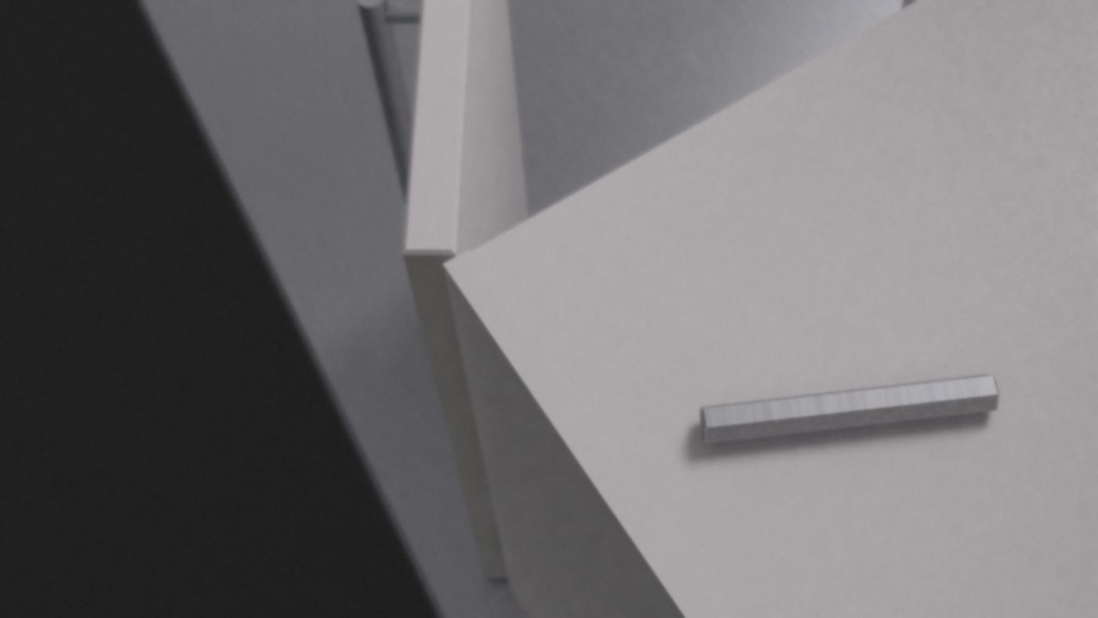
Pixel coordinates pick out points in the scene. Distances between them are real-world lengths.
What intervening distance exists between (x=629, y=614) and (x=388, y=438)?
0.944 feet

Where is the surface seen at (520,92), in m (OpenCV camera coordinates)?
(-0.014, -0.108, 0.778)

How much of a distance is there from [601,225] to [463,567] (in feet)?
0.976

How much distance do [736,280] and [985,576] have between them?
0.312 ft

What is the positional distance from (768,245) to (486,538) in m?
0.252

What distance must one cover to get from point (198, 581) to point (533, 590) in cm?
79.0

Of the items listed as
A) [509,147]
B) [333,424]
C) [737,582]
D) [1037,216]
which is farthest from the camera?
[333,424]

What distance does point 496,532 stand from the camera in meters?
0.609

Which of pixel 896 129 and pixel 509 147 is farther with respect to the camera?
pixel 509 147

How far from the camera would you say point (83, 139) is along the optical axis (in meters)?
1.524

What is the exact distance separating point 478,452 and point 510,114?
0.147 meters

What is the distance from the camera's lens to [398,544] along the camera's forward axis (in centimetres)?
132.6

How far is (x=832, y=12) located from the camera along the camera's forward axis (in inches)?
31.23

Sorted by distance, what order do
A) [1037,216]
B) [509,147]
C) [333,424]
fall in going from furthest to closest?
[333,424], [509,147], [1037,216]

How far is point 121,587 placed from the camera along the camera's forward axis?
1.318 m

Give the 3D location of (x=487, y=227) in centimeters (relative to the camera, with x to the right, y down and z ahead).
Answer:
(-2.0, -2.7, 50.5)

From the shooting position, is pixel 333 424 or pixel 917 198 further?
pixel 333 424

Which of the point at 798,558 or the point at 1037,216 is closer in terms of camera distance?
the point at 798,558

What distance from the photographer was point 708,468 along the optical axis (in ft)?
1.234

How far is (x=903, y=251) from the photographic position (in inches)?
15.78

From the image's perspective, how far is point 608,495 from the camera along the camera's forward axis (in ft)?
1.225

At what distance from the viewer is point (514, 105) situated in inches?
24.87

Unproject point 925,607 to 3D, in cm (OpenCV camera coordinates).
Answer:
(8.7, 6.9, 35.9)
